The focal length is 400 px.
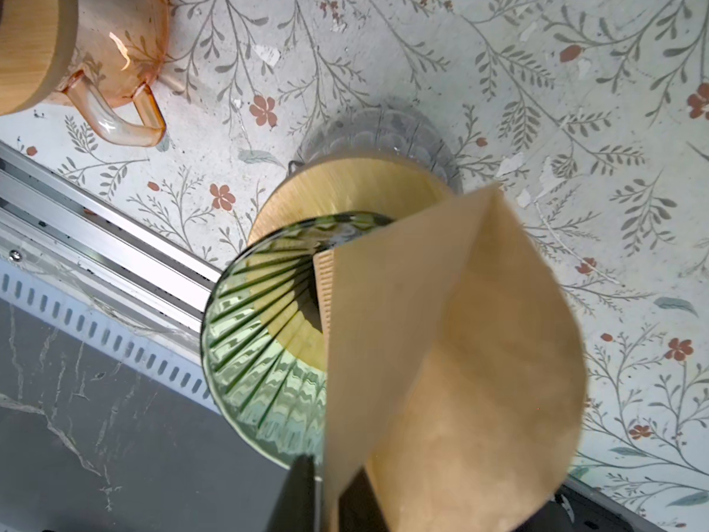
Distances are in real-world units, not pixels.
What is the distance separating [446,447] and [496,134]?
0.206 m

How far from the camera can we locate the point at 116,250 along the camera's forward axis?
0.291 m

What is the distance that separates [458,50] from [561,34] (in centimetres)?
5.4

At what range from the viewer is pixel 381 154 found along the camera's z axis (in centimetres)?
15.0

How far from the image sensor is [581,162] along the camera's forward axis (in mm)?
247

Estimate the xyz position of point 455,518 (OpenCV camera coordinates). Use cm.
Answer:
(2.0, 4.7, 8.2)

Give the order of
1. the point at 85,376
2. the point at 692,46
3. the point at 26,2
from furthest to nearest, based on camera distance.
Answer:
1. the point at 85,376
2. the point at 692,46
3. the point at 26,2

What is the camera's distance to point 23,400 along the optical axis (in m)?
0.365

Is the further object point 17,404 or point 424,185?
point 17,404

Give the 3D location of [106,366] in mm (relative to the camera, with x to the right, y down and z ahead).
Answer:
(-221, 83, 340)

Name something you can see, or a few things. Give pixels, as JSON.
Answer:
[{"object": "green dripper", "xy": [260, 383]}, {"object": "coffee filter", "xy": [456, 364]}]

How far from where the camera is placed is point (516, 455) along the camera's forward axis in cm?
8.1

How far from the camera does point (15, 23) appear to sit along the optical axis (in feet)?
0.444

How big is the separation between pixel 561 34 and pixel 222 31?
19.0 centimetres

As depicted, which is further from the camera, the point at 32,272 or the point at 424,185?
the point at 32,272

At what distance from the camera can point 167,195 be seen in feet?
0.882

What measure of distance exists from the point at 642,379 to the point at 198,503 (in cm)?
42.6

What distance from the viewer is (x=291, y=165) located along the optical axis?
0.835ft
